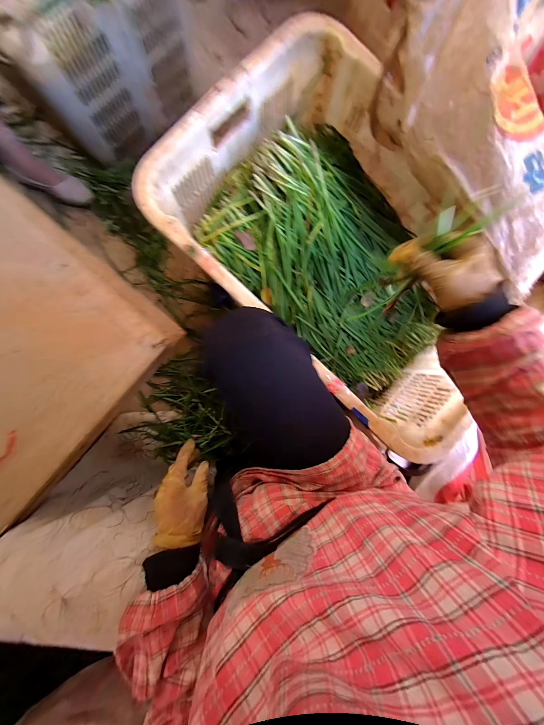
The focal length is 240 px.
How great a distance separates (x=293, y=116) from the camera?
0.526 meters

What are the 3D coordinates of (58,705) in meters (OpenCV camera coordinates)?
(-0.393, 0.632, 0.442)

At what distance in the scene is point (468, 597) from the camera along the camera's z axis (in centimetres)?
15.5

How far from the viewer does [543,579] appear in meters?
0.151

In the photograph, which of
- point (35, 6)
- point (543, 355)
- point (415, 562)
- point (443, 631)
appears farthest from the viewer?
point (35, 6)

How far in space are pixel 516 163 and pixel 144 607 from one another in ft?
2.283

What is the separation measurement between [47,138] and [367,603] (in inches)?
49.01

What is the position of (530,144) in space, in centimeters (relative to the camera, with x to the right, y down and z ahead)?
(31.9, -26.9, 29.6)

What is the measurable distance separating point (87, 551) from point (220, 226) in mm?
570

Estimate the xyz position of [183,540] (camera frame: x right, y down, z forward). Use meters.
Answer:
(-0.117, 0.235, 0.317)

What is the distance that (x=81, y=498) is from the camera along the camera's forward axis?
430 millimetres

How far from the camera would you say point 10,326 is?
1.031 feet

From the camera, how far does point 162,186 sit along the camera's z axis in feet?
1.324

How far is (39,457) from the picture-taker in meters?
0.321

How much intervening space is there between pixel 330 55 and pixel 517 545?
2.395 ft

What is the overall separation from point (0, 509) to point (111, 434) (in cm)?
28.2

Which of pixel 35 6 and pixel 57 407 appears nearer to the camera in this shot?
pixel 57 407

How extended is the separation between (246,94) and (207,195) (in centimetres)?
17.0

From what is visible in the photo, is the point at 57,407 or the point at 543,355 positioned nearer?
the point at 543,355

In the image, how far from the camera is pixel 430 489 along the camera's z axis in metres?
0.575

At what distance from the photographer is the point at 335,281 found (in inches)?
21.78

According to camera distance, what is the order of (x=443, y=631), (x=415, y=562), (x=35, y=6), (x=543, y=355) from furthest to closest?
1. (x=35, y=6)
2. (x=543, y=355)
3. (x=415, y=562)
4. (x=443, y=631)

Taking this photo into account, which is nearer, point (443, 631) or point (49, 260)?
point (443, 631)
